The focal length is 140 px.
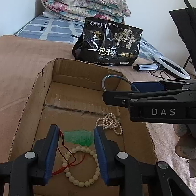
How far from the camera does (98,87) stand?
0.329 meters

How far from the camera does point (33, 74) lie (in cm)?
31.2

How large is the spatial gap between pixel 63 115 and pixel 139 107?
0.530 feet

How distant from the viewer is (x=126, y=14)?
3.357ft

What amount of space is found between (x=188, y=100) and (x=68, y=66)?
249 mm

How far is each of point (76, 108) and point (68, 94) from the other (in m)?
0.041

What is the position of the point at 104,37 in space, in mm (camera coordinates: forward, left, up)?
(401, -24, 187)

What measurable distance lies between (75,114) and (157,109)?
17.3cm

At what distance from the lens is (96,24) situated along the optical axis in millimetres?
364

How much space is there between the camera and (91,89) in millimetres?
326

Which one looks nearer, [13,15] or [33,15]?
[13,15]

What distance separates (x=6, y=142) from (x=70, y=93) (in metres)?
0.167

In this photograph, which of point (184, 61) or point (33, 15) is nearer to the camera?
point (33, 15)

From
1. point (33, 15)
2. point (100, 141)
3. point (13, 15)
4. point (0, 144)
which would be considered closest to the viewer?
point (100, 141)

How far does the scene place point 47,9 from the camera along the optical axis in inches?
33.66

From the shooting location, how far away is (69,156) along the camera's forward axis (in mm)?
188

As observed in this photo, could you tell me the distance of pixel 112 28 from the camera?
39.4 centimetres

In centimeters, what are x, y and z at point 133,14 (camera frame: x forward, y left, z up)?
(145.7, -48.7, 103.2)

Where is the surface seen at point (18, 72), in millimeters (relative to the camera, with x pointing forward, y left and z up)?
(296, 194, 62)

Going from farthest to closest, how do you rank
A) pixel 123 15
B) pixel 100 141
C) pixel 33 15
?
pixel 123 15 > pixel 33 15 > pixel 100 141

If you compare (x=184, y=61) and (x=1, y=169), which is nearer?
(x=1, y=169)

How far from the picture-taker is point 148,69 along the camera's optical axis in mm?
531

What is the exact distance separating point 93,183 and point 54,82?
0.754ft
